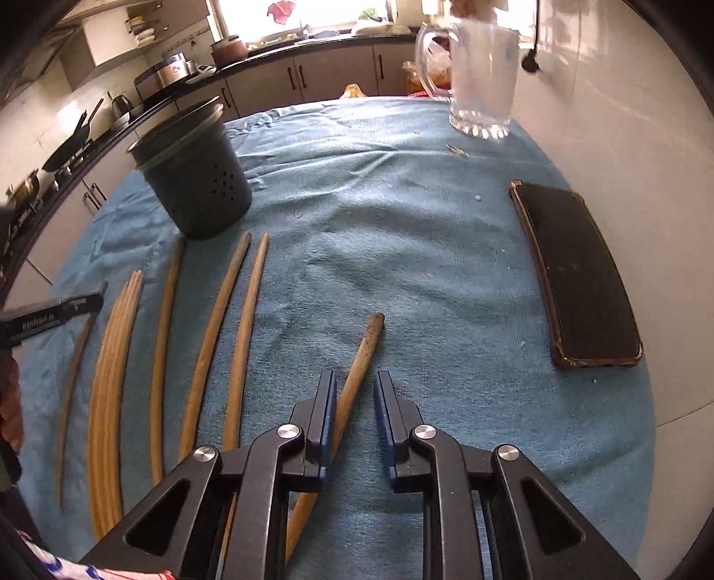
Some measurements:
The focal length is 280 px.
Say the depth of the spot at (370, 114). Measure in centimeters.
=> 30.2 cm, roughly.
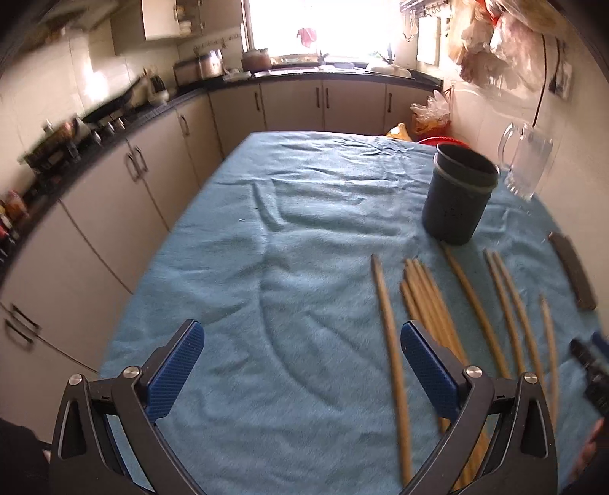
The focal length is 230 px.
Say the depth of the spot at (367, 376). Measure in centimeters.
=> 16.0 cm, roughly.
